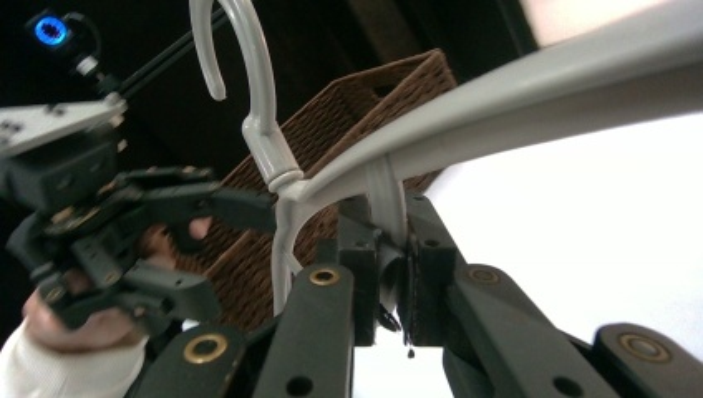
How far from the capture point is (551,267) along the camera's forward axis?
26.6 centimetres

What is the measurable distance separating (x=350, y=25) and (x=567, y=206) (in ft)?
3.424

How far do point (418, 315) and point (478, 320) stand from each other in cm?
2.1

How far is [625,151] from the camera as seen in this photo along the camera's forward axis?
302 millimetres

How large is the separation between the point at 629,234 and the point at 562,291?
0.201 ft

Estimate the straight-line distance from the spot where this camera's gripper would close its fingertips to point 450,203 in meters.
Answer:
0.295

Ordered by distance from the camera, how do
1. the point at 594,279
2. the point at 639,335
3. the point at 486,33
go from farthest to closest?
the point at 486,33, the point at 594,279, the point at 639,335

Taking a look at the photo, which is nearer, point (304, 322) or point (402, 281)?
point (304, 322)

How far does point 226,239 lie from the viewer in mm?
493

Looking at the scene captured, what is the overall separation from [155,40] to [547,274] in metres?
1.086

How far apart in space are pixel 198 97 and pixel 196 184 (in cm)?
94.6

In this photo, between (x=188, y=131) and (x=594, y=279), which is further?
(x=188, y=131)

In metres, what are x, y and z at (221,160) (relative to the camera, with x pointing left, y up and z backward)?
(0.414, 0.123, -1.150)

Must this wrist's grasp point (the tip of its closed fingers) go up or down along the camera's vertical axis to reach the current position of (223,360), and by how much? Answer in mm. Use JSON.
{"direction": "down", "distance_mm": 19}

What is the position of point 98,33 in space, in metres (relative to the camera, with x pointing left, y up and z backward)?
(0.629, 0.411, -0.891)

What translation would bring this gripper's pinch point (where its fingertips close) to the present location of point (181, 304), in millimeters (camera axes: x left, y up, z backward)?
(89, -44, -58)

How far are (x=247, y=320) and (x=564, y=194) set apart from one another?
30.7cm

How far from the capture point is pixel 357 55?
1.235 metres

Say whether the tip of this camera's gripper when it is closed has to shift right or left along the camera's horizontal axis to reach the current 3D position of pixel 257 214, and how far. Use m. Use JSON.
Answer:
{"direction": "left", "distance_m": 0.063}

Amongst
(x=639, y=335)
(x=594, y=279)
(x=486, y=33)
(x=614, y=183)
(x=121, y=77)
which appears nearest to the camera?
(x=639, y=335)

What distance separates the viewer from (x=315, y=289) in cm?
7.1

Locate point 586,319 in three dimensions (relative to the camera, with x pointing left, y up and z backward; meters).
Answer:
(-0.149, -0.077, -0.227)

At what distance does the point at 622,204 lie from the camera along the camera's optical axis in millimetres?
268

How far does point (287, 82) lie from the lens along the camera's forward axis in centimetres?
118.6

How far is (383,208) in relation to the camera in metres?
0.087

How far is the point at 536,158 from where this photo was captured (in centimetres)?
35.9

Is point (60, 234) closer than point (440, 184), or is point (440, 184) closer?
point (60, 234)
